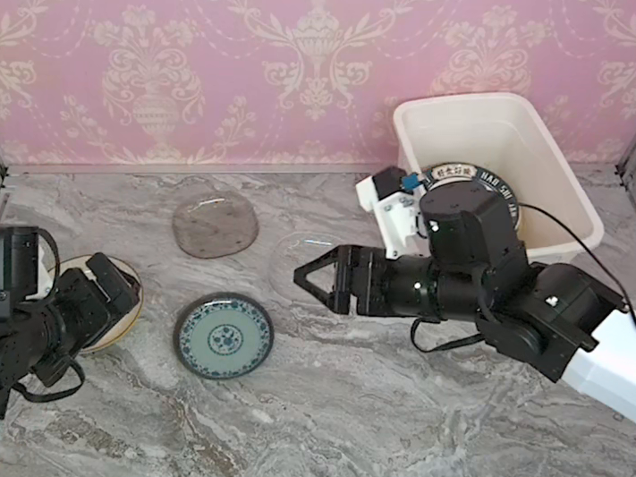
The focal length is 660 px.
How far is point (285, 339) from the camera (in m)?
1.010
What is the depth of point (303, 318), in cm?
103.5
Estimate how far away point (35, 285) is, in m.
0.564
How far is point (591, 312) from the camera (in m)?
0.507
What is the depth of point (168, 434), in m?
0.918
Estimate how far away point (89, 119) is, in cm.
119.3
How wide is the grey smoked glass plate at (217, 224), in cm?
15.4
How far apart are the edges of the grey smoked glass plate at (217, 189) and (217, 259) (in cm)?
13.2
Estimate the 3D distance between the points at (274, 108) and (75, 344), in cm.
65.4
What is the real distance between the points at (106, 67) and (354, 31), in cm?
41.2
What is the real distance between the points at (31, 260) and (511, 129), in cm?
84.7
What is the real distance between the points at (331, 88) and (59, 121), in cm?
49.0
